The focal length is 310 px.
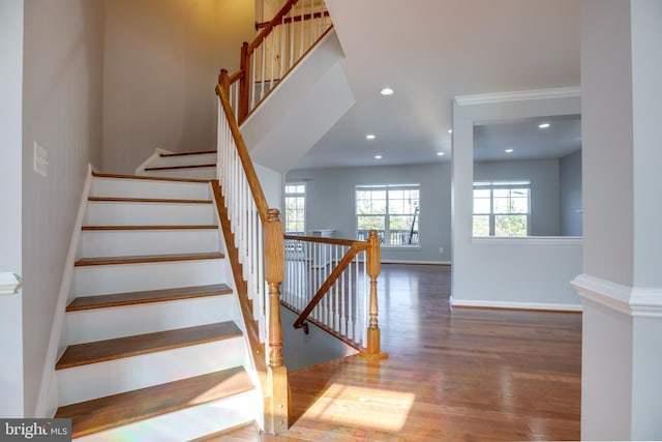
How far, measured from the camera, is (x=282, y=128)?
138 inches

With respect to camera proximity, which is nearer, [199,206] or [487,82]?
[199,206]

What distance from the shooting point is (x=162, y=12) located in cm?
385

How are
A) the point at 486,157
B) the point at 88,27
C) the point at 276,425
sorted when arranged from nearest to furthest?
the point at 276,425 < the point at 88,27 < the point at 486,157

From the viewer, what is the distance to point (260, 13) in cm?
446

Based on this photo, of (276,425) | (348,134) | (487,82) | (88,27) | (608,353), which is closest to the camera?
(608,353)

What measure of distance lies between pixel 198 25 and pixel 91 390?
4.72 meters

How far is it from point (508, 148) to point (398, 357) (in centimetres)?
580

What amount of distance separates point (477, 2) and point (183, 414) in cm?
301

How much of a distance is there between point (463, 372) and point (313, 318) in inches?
66.9

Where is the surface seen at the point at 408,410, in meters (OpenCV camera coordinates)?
(0.43, 1.06, 1.73)

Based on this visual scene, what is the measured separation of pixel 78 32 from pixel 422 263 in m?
7.68

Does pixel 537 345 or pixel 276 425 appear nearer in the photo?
pixel 276 425

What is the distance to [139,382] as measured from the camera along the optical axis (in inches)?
60.6

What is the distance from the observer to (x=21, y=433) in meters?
1.08

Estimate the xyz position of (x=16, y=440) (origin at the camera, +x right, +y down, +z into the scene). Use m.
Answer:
(-1.08, 0.75, 1.06)

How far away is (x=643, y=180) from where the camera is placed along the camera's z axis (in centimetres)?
80

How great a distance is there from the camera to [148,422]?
4.41 ft

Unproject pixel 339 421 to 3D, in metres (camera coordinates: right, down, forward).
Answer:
(0.05, 1.06, 1.64)

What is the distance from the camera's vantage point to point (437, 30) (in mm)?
2436

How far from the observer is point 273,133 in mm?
3477

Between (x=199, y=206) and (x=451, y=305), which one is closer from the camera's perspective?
(x=199, y=206)

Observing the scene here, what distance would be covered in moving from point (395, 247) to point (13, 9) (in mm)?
7955
